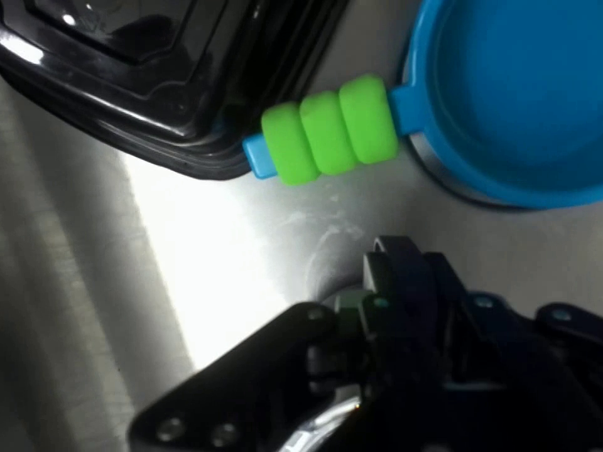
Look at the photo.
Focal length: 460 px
Q1. Distance of the blue pan at 542,93 from the lens?
A) 20.4 centimeters B) 12.8 centimeters C) 32.5 centimeters
A1. A)

Q2. Range to the green grip at 330,129?
A) 3.5 centimeters B) 10.4 centimeters C) 17.9 centimeters D) 6.1 centimeters
A2. C)

Q3. How far apart, point to point, are the green grip at 330,129 and the surface at 218,48?
A) 8.3 centimeters B) 3.0 centimeters C) 5.0 centimeters
A3. C)

Q4. Camera-wise, the surface at 41,97 or the surface at 218,48, which is closer?
A) the surface at 218,48 B) the surface at 41,97
A4. A)

Q5. camera to the surface at 302,219 distance pls
A) 23.1 centimeters B) 46.4 centimeters
A5. A)

Q6. Where along the depth axis is the surface at 554,150, counting from the camera?
A) 20.6 centimeters B) 36.9 centimeters
A6. A)

